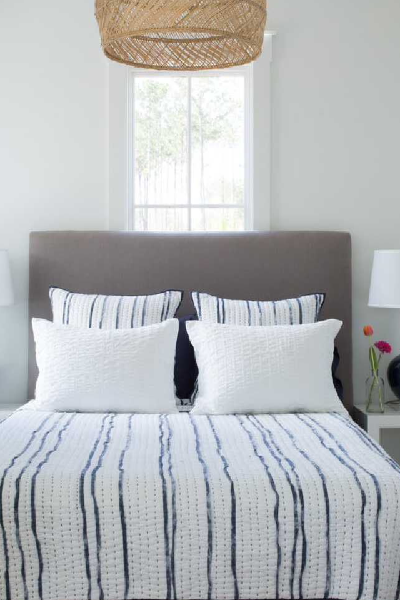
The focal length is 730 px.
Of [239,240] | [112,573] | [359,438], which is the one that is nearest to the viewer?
[112,573]

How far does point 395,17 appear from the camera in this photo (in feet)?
12.6

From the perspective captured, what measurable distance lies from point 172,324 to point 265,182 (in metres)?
1.10

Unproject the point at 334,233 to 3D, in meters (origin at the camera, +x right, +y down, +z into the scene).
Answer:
(0.69, -0.34, 3.78)

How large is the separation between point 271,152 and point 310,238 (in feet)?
1.68

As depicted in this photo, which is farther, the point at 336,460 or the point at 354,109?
the point at 354,109

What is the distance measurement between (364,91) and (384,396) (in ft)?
5.29

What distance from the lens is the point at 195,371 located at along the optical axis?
3356mm

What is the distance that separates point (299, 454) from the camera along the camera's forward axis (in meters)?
2.33

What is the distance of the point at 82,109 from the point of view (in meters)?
3.81

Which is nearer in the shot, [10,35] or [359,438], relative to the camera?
[359,438]

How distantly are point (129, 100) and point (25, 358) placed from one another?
1484 millimetres

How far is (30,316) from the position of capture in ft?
12.4

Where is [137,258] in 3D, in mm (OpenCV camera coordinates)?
(-323, -213, 3718)

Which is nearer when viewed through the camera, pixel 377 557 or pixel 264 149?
pixel 377 557

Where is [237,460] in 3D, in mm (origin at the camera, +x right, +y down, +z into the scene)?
(115, 497, 2283)

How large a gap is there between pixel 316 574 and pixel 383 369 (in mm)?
1967

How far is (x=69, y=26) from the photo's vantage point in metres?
3.80

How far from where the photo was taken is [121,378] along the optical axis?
2.96 m

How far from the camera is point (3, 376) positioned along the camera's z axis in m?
3.84

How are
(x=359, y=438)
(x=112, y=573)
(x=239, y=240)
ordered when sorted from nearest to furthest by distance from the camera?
(x=112, y=573) < (x=359, y=438) < (x=239, y=240)

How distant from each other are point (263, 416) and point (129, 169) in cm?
162

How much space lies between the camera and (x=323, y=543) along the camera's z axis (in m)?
2.07
